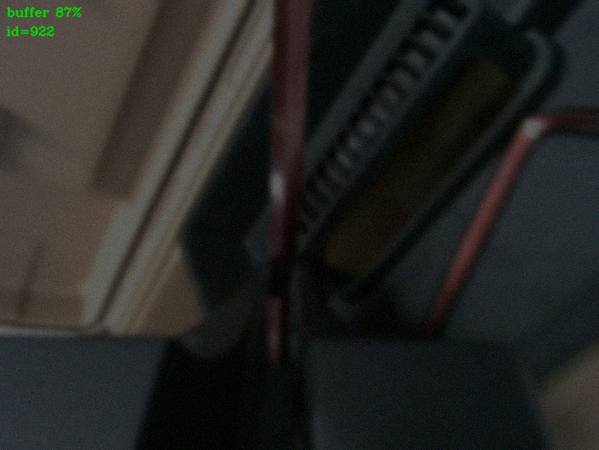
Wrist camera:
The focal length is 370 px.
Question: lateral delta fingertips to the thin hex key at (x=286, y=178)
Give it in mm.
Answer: right 2 millimetres

